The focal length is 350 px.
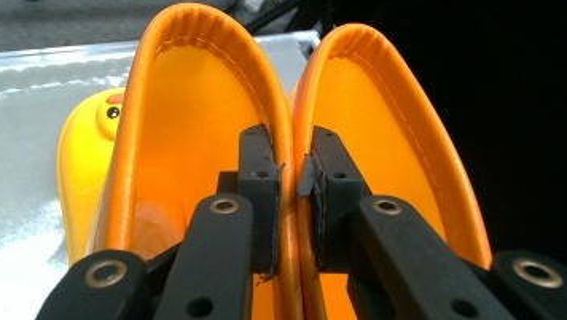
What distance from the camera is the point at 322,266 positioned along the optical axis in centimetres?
8.9

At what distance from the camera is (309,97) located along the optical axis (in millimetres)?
122

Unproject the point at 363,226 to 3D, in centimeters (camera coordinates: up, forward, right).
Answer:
(-1.4, 7.6, 1.7)

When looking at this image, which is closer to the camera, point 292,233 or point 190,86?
point 292,233

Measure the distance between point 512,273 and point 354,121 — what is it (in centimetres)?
14.1

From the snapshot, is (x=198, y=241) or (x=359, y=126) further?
(x=359, y=126)

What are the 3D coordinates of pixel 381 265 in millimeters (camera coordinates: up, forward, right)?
(-20, 68, 19)

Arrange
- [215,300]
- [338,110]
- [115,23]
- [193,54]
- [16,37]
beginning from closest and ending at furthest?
[215,300] < [193,54] < [338,110] < [16,37] < [115,23]

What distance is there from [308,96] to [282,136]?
0.077 ft

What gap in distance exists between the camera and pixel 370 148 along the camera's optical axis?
0.202 m

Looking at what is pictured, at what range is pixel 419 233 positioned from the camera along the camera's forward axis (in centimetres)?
7.1

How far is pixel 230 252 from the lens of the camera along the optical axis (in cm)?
6.3

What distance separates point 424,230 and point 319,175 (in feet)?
0.096

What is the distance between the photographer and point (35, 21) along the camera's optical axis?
2.765 feet

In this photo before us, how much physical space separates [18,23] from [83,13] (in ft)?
0.526

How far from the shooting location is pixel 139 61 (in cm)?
10.5

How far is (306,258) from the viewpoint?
90mm

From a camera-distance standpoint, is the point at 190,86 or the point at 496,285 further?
the point at 190,86

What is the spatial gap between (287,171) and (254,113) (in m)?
0.075

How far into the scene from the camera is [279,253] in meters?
0.089

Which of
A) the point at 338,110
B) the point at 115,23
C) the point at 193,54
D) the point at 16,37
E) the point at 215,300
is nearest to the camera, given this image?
the point at 215,300

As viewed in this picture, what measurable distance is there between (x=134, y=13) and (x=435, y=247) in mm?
1134

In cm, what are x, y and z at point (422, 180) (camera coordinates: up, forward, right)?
(-1.2, 20.4, 8.0)
